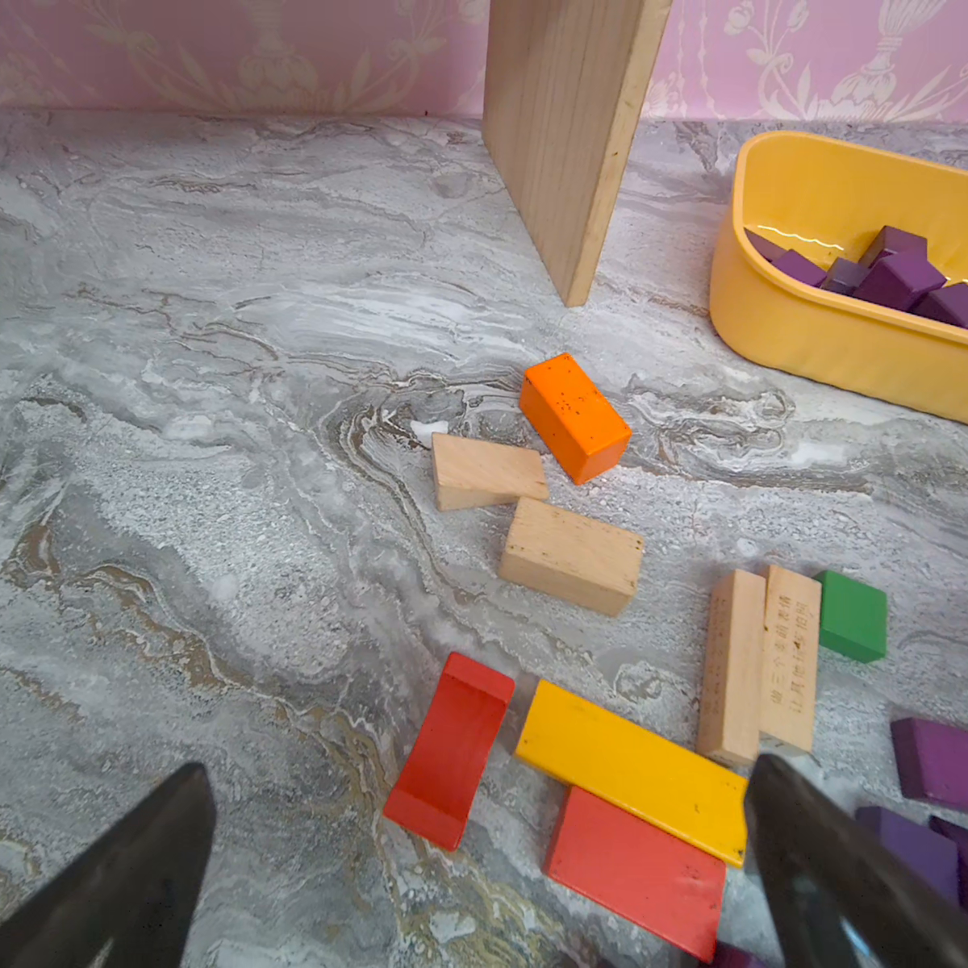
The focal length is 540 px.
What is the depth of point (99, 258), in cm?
35.3
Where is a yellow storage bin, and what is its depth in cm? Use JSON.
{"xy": [889, 369], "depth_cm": 31.1}
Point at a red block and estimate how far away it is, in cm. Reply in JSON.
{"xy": [635, 873], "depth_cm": 19.5}
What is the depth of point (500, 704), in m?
0.209
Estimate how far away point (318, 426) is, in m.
0.300
